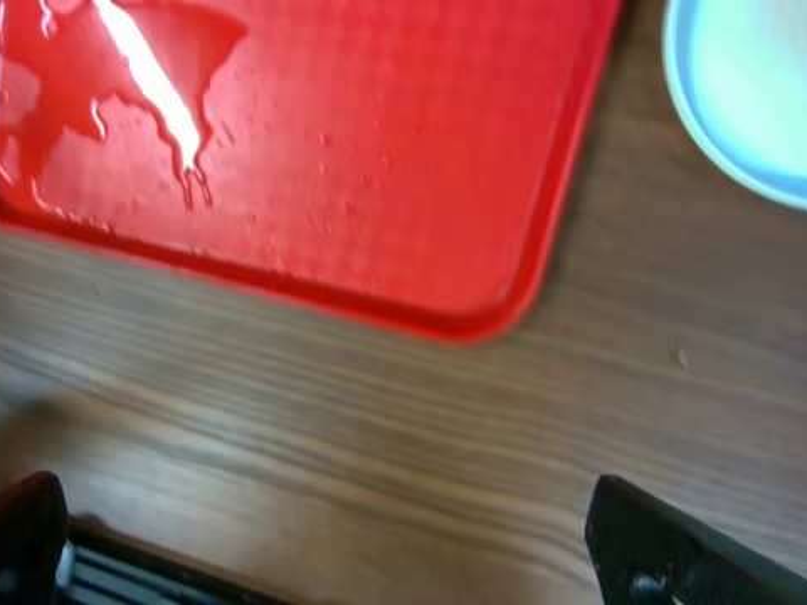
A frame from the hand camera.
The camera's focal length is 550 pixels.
Q: How much space is there between your fingertips and the plates at pixel [779, 93]?
A: 331 mm
